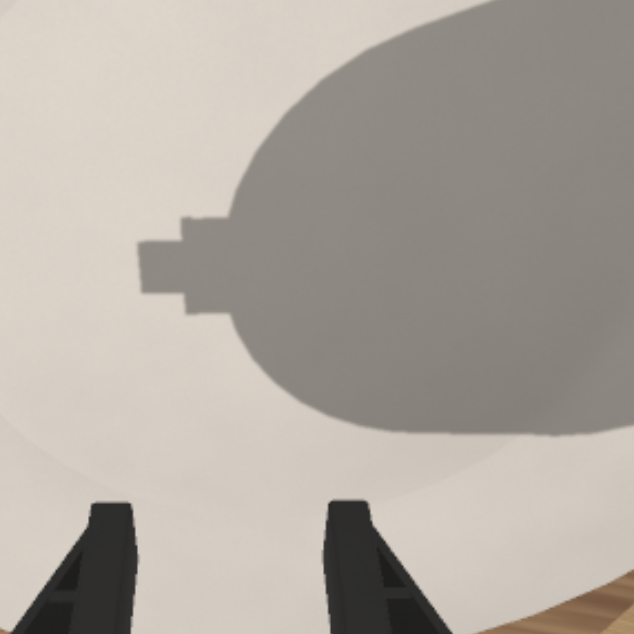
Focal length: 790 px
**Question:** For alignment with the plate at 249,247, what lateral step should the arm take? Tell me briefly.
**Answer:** Estimate: 0.4 centimeters to the right.

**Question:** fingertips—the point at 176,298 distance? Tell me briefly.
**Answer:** About 6.4 centimeters straight-line.

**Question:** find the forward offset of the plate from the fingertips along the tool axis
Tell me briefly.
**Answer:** Estimated 6.4 centimeters.

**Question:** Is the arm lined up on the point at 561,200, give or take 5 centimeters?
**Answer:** No

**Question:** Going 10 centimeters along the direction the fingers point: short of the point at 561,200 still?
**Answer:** No

